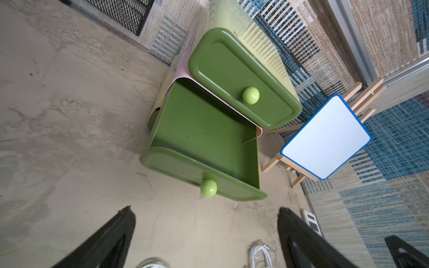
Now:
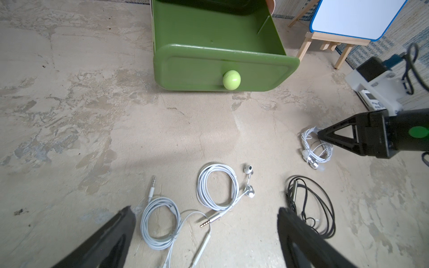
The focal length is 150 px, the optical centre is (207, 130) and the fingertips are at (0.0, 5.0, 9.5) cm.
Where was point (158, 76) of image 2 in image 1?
[143, 159]
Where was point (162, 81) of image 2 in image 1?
[144, 162]
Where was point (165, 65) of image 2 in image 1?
[155, 156]
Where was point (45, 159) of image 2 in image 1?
out of view
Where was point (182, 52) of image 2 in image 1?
[175, 155]
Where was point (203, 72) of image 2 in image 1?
[186, 171]
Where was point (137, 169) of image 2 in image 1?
[64, 243]
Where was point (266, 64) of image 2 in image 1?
[241, 187]
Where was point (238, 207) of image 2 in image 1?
out of view
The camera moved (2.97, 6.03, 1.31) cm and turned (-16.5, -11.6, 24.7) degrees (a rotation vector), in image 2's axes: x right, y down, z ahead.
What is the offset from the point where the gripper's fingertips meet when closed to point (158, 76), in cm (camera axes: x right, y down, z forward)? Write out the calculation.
Match in image 1: (143, 159)
Lens distortion: small, but non-square pixels can throw off triangulation
Estimated depth: about 18.2 cm
Right of the camera: about -5.9 cm
Down from the camera: about -6.1 cm
Offset = (right, down, depth) - fingertips = (-5.9, -6.1, 18.2) - (0.0, 5.0, 9.5) = (-5.9, -11.1, 8.7) cm
Between the fingers? no
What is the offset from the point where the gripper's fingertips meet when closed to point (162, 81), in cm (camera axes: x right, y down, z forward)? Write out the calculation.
Match in image 1: (144, 162)
Lens distortion: small, but non-square pixels can throw off triangulation
Estimated depth: about 18.9 cm
Right of the camera: about -5.7 cm
Down from the camera: about -5.8 cm
Offset = (right, down, depth) - fingertips = (-5.7, -5.8, 18.9) - (0.0, 5.0, 9.5) = (-5.7, -10.8, 9.4) cm
Between the fingers? no
